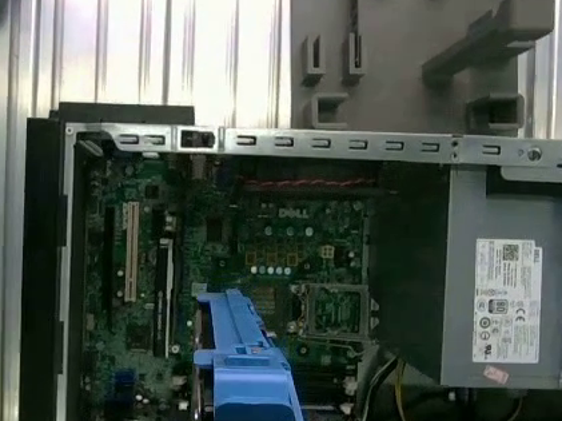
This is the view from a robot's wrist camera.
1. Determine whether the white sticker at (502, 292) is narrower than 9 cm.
Yes.
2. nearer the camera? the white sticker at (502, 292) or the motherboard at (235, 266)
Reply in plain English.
Of the white sticker at (502, 292) and the motherboard at (235, 266), the lower depth value goes to the white sticker.
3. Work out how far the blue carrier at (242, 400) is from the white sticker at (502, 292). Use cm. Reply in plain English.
Taking depth into account, the blue carrier at (242, 400) and the white sticker at (502, 292) are 27.6 cm apart.
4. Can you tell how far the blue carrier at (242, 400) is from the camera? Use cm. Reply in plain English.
In this image, the depth of the blue carrier at (242, 400) is roughly 11.9 cm.
